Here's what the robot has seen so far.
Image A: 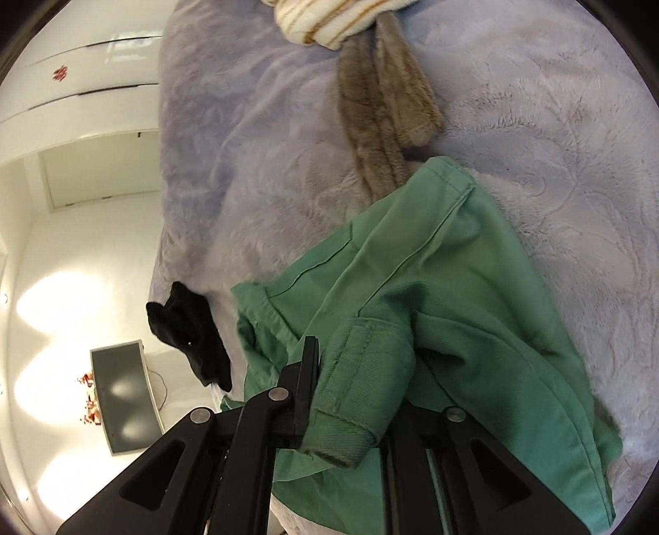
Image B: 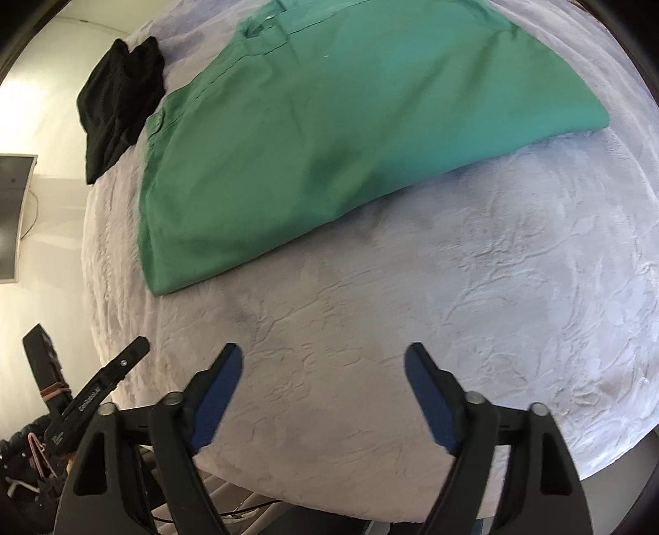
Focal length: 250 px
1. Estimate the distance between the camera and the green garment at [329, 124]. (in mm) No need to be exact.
148 millimeters
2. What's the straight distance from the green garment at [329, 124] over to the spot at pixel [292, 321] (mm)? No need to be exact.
147 millimeters
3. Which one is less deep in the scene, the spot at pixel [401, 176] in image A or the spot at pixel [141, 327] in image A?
the spot at pixel [401, 176] in image A
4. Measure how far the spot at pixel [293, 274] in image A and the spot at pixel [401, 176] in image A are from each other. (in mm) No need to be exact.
120 millimeters
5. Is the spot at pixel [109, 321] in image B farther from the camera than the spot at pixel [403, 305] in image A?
yes
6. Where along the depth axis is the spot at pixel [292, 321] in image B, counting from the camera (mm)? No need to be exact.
191 millimeters
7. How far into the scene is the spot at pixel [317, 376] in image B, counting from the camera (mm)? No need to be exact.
182 millimeters
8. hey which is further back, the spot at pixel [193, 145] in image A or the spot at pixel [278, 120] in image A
the spot at pixel [193, 145] in image A
